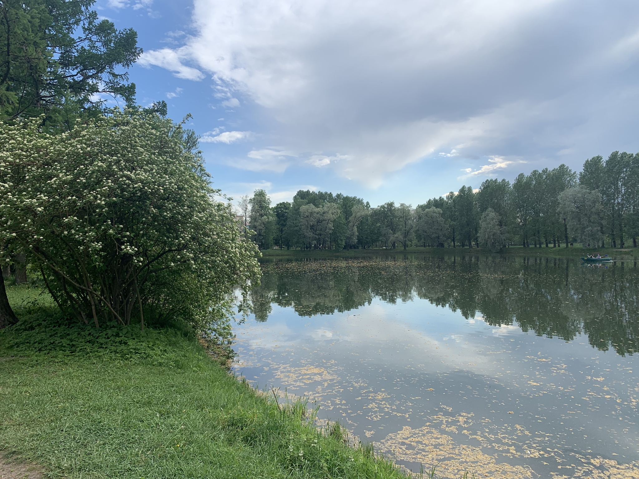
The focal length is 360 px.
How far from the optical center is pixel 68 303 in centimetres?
1053

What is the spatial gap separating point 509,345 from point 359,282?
60.1 feet

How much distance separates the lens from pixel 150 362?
8.34 meters

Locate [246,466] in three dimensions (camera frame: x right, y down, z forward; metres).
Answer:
(-0.92, 2.89, 4.52)

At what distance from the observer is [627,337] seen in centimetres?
1322

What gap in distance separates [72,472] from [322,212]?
2944 inches

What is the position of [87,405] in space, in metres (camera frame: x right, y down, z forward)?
(-3.77, 2.70, 5.78)

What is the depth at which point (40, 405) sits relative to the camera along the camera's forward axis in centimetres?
575

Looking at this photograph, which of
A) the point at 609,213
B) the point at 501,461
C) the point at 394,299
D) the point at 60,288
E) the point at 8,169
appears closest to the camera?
the point at 501,461

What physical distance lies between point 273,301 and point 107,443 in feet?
57.9

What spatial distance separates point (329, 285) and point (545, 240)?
2240 inches

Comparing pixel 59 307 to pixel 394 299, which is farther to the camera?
pixel 394 299

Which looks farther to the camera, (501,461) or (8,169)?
(8,169)

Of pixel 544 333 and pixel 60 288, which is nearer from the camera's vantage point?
pixel 60 288

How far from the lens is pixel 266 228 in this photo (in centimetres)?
7581

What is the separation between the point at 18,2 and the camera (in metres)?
14.1

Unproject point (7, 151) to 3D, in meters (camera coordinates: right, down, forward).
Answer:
(-7.23, -2.04, 8.23)

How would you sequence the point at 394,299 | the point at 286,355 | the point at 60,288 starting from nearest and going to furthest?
the point at 60,288, the point at 286,355, the point at 394,299

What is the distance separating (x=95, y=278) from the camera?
32.1 feet

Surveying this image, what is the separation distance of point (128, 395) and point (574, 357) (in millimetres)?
12569

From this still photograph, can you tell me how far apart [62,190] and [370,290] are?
21.0m

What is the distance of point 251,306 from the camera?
20.6 meters

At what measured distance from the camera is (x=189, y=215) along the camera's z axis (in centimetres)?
909
